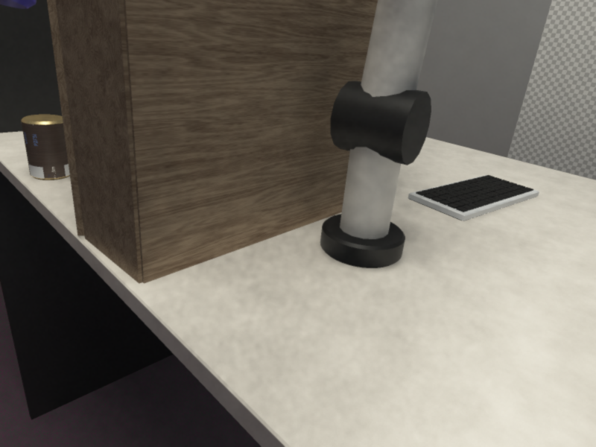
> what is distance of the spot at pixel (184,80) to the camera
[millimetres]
484
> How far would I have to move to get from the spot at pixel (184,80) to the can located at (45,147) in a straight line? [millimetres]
458
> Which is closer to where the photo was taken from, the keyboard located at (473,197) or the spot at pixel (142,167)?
spot at pixel (142,167)
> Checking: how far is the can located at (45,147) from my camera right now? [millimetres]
798
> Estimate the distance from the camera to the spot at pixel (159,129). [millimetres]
483
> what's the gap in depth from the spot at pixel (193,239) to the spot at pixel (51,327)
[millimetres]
795
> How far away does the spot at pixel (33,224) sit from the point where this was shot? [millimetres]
1225
